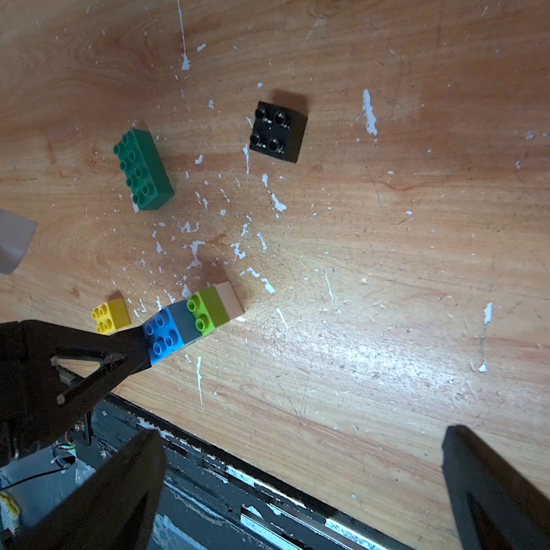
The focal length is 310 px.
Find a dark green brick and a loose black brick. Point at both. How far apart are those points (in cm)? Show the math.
Dark green brick: at (143, 169), depth ≈ 28.1 cm
Loose black brick: at (277, 132), depth ≈ 21.5 cm
Gap across the image ≈ 12.7 cm
Depth gap = 28.1 - 21.5 = 6.6 cm
Distance = √(gap across the image² + depth gap²) = √(12.7² + 6.6²) = 14.3 cm
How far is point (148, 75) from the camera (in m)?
0.29
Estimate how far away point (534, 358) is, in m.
0.18
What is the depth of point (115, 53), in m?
0.31
